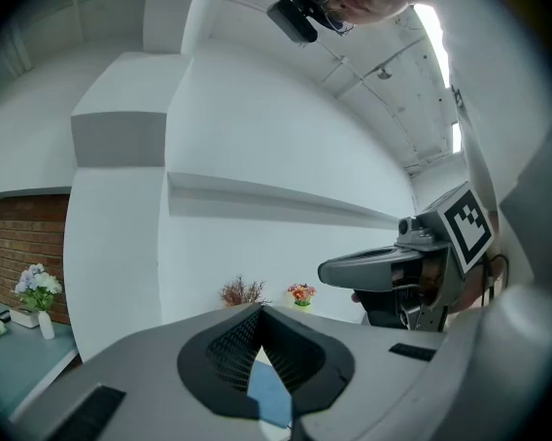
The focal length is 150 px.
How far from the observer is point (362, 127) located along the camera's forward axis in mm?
1894

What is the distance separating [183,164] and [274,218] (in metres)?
0.57

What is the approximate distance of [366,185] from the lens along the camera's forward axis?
56.47 inches

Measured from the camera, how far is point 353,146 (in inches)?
57.59

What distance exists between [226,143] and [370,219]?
1760 mm

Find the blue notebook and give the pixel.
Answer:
[267, 390]

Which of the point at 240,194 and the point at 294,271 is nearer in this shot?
the point at 240,194

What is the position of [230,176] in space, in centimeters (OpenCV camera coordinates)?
(-19.9, -20.0, 62.7)

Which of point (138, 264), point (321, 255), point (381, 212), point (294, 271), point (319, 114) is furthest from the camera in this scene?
point (381, 212)

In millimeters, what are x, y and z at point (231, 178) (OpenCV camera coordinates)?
(-195, -191, 628)

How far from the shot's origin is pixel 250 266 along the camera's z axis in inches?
29.52

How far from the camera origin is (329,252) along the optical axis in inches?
44.09

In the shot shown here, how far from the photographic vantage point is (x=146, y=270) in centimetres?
36.6

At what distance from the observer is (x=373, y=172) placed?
5.409 feet

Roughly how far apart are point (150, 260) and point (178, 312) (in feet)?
1.02

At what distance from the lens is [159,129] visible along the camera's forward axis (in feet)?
1.23

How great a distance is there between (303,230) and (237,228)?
1.528 ft

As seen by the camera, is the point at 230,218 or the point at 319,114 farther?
the point at 319,114
